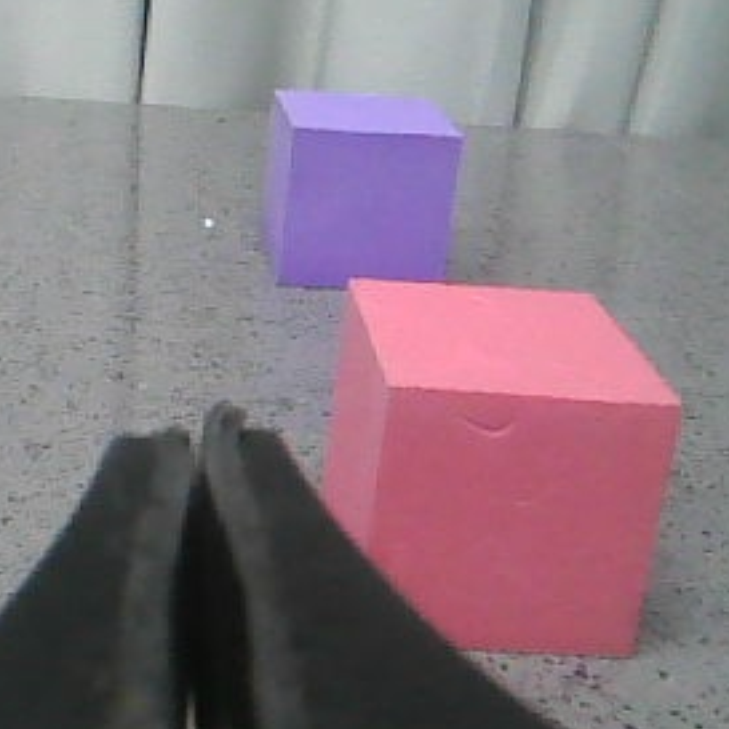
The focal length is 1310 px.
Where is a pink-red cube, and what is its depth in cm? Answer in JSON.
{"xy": [500, 449], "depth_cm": 26.3}
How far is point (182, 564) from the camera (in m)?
0.099
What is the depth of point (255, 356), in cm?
41.4
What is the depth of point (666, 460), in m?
0.264
